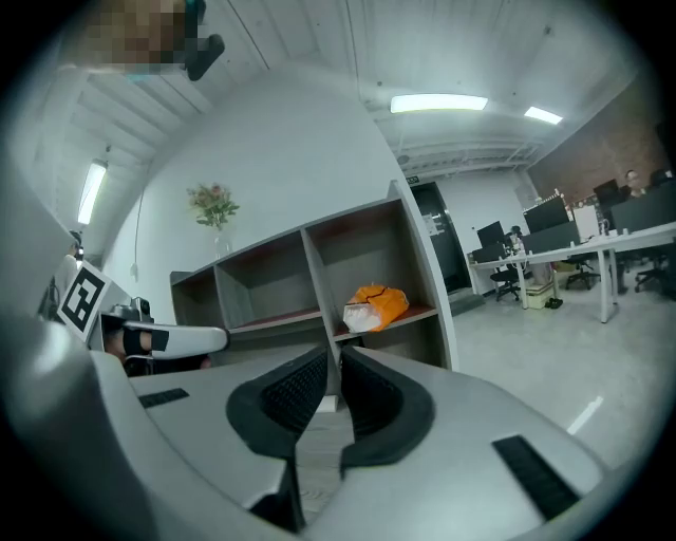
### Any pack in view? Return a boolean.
True

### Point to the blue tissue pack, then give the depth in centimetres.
There isn't a blue tissue pack in this view.

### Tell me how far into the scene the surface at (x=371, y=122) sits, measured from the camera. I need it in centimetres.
52.8 centimetres

